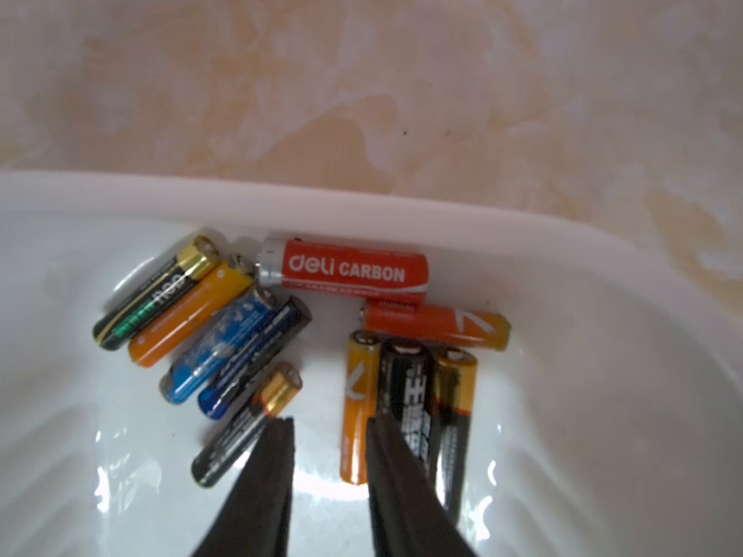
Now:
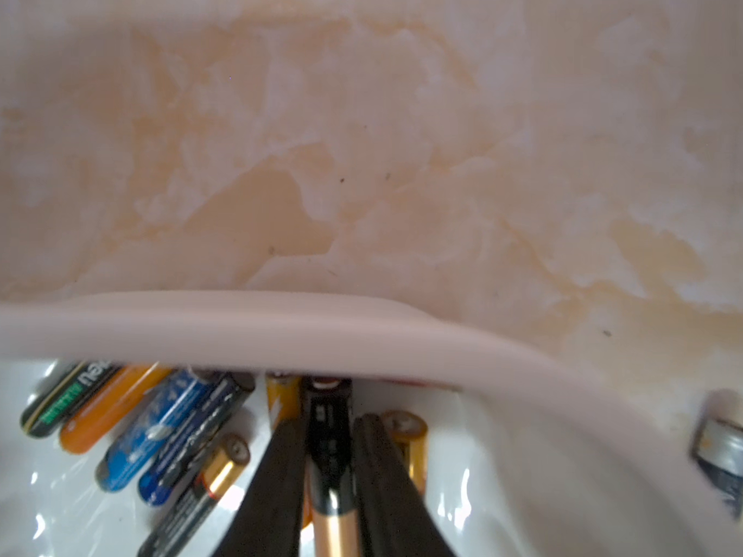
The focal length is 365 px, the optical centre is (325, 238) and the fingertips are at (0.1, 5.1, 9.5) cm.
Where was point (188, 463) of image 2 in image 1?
[245, 383]
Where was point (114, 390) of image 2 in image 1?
[183, 309]
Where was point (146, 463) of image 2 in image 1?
[207, 380]
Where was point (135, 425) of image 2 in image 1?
[201, 343]
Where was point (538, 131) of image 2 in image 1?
[589, 101]
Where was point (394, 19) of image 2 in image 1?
out of view
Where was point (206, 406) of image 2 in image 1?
[268, 330]
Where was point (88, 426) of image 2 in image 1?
[156, 342]
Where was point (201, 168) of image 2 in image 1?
[273, 110]
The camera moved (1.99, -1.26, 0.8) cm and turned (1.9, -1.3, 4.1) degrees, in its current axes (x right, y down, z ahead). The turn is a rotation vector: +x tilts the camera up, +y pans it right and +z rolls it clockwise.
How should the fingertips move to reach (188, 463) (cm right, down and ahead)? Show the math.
Match in image 1: (245, 383)
Lens distortion: small
Without the rotation = (245, 383) rotated by (-1.9, 1.3, -4.1) degrees = (264, 402)
Disparity in x = 264 − 188 = 76 px
Pixels from centre = 264 − 325 = -61 px
Depth = (focal length × move right − pixels from centre × move ahead) / disparity = (365 × 1.99 − (-61) × 0.8) / 76 = (726.35 − (-48.8)) / 76 = 775.15 / 76 = 10.2 cm
Right of the camera ≈ -3.8 cm
Down from the camera ≈ 5.9 cm
From the fingertips = (right, down, depth) − fingertips = (-3.8, 5.9, 10.2) − (0.1, 5.1, 9.5) = (-3.9, 0.8, 0.7) cm
Is that point where the fingertips would close? maybe
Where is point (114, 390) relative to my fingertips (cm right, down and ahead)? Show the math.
Match in image 1: (183, 309)
Lens distortion: small
Without the rotation = (183, 309) rotated by (-1.9, 1.3, -4.1) degrees = (197, 331)
Disparity in x = 197 − 114 = 83 px
Pixels from centre = 197 − 325 = -128 px
Depth = (focal length × move right − pixels from centre × move ahead) / disparity = (365 × 1.99 − (-128) × 0.8) / 83 = (726.35 − (-102.4)) / 83 = 828.75 / 83 = 10.0 cm
Right of the camera ≈ -5.8 cm
Down from the camera ≈ 3.9 cm
From the fingertips = (right, down, depth) − fingertips = (-5.8, 3.9, 10.0) − (0.1, 5.1, 9.5) = (-5.9, -1.2, 0.5) cm
Is that point where the fingertips would close? no
